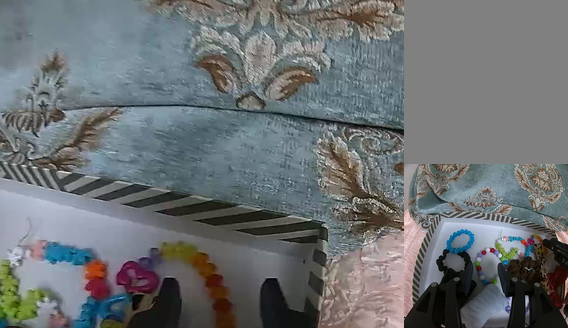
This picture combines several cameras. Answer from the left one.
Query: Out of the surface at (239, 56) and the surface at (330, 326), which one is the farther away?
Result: the surface at (239, 56)
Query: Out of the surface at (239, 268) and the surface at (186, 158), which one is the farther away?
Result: the surface at (186, 158)
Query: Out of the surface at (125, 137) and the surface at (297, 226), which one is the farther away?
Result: the surface at (125, 137)
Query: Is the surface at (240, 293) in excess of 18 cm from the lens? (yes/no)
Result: no
